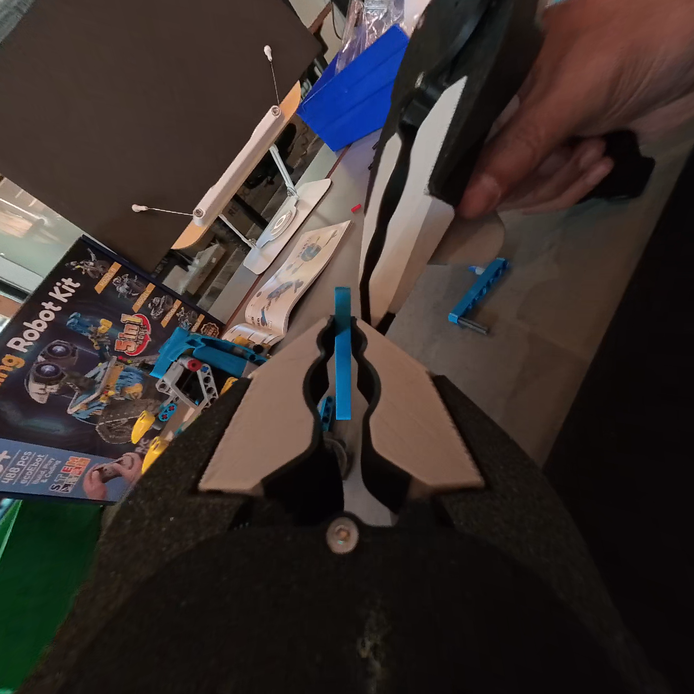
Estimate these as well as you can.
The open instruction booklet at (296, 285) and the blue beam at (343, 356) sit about 26.1 cm from each other.
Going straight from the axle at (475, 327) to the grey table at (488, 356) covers 2.2 cm.
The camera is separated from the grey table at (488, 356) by 18.0 cm.
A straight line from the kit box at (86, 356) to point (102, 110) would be 33.8 cm long.
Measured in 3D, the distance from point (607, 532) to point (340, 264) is 32.7 cm.
